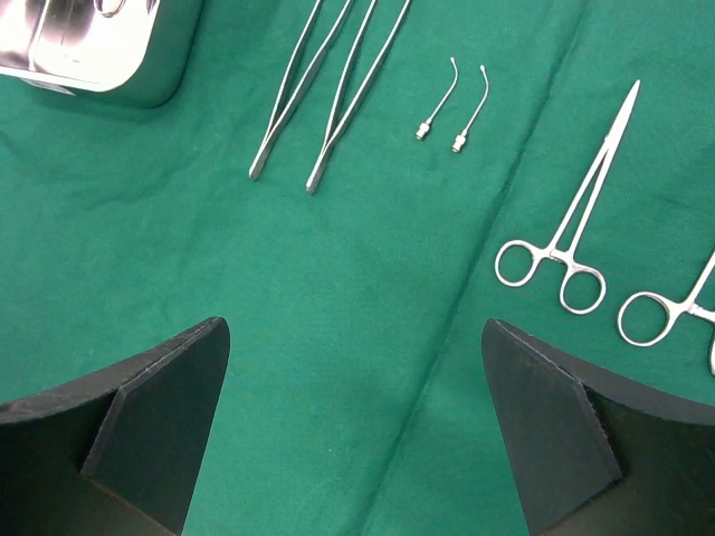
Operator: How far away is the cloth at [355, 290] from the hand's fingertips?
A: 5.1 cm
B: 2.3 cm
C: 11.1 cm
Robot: C: 11.1 cm
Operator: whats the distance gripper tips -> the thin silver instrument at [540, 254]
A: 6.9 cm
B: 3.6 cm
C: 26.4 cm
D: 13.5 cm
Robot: D: 13.5 cm
